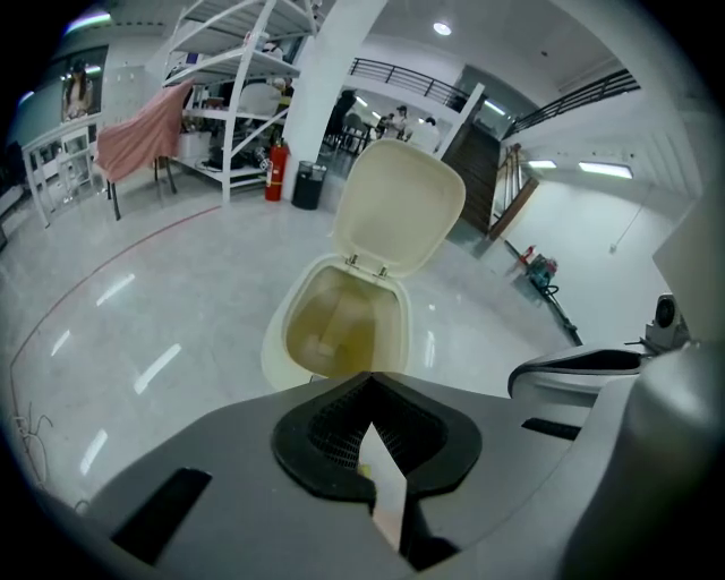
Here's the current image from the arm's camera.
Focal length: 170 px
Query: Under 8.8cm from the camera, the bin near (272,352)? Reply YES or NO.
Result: NO
